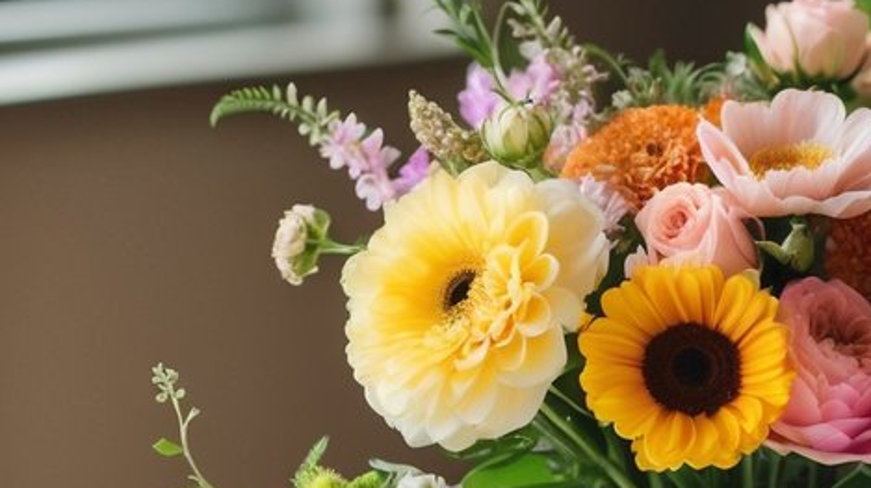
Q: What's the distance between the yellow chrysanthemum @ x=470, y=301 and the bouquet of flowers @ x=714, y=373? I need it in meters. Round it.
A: approx. 0.1 meters
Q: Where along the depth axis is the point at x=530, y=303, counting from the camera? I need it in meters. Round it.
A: approx. 1.5 meters
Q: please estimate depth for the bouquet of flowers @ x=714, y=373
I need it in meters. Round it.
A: approx. 1.6 meters
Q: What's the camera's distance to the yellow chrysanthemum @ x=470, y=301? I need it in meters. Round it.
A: approx. 1.6 meters
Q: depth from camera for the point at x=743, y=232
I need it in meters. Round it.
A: approx. 1.6 meters
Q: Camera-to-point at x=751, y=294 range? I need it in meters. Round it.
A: approx. 1.6 meters
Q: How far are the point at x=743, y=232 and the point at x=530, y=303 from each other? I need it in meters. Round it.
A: approx. 0.1 meters
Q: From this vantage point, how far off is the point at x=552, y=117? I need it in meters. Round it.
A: approx. 1.6 meters
